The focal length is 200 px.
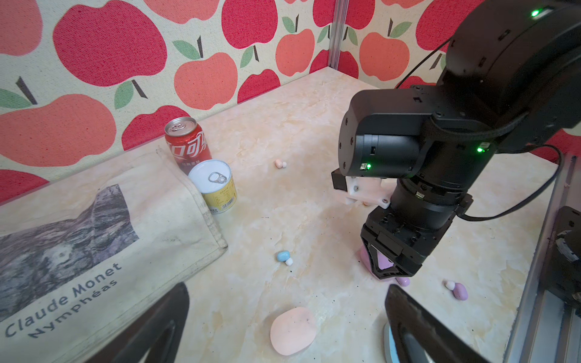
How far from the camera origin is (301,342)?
24.3 centimetres

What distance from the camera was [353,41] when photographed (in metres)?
0.776

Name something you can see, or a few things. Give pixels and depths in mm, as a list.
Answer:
- pink case (292,330): 248 mm

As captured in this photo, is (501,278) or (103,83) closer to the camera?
(501,278)

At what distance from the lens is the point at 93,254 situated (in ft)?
0.821

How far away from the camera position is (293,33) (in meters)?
0.687

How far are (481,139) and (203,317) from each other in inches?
13.82

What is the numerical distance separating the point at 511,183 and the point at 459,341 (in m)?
0.570

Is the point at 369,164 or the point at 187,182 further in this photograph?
the point at 187,182

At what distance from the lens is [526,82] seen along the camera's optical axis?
4.68 inches

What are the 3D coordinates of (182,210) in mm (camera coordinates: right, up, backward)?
(-156, -46, -305)

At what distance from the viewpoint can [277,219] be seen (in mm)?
376

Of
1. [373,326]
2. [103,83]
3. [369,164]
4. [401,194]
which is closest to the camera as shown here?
[369,164]

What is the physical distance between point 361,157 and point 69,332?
14.58 inches

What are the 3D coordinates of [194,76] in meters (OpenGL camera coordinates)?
(-0.249, 0.256, -0.548)

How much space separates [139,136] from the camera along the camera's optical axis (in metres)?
0.530

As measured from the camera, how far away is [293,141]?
1.706 ft

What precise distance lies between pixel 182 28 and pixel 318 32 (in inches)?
19.17
